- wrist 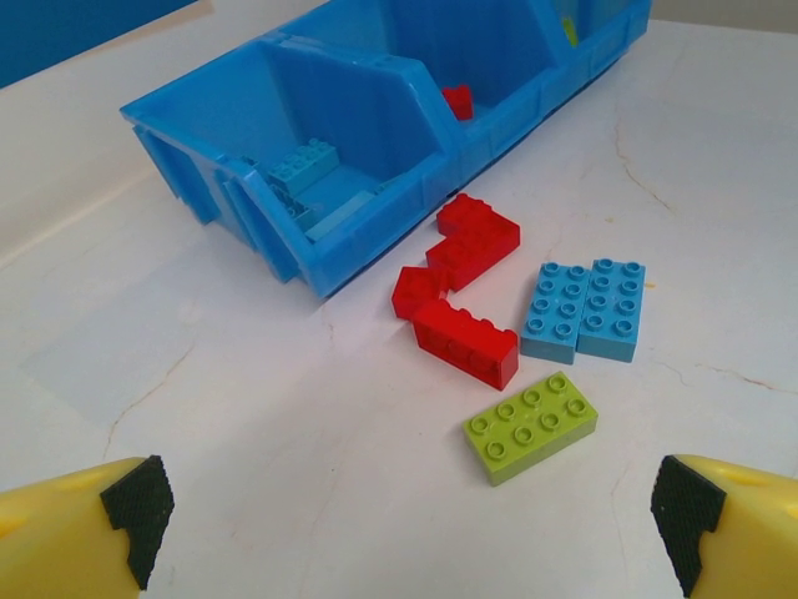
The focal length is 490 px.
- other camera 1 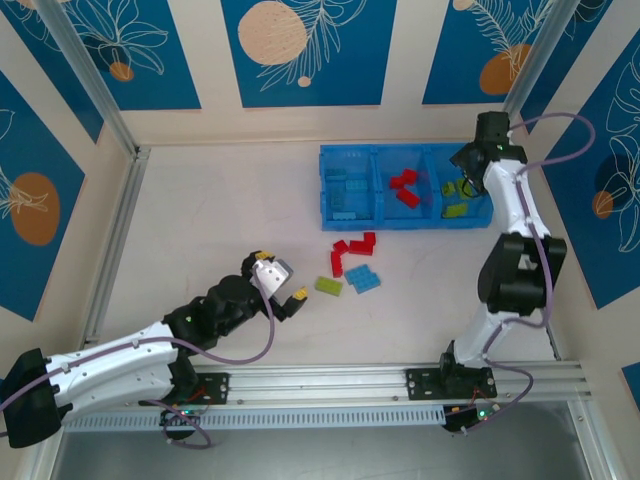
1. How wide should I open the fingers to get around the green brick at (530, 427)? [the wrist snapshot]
36 mm.
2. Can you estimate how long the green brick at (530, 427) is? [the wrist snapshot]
64 mm.
